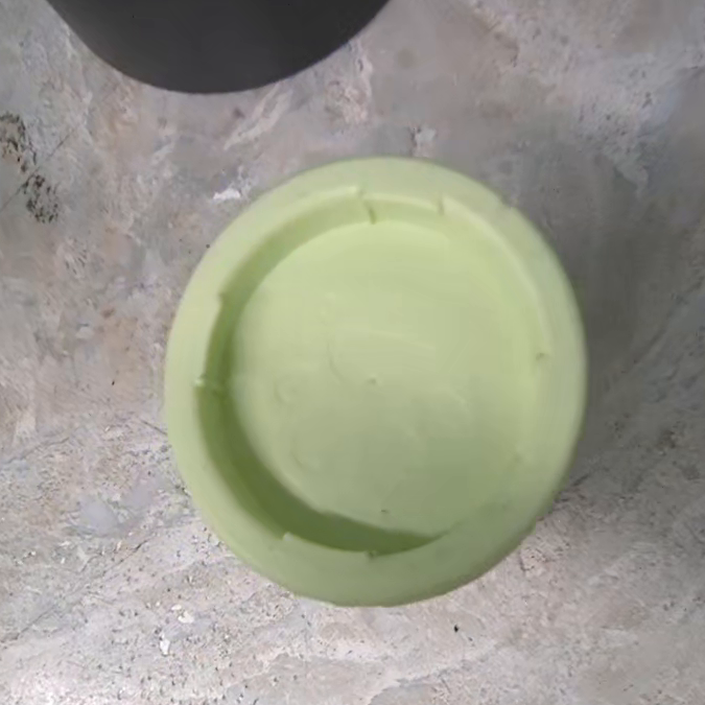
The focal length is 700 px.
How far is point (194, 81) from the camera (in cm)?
29.2
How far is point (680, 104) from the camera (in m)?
0.267
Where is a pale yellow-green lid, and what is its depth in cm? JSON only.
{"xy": [373, 342], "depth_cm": 13.8}
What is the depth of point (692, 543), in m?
0.247
